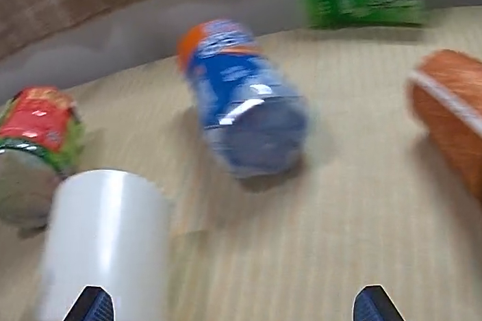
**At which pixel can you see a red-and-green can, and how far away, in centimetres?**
(30, 152), 27.2 cm

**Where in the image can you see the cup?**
(105, 254)

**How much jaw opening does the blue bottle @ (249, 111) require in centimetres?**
5.7 cm.

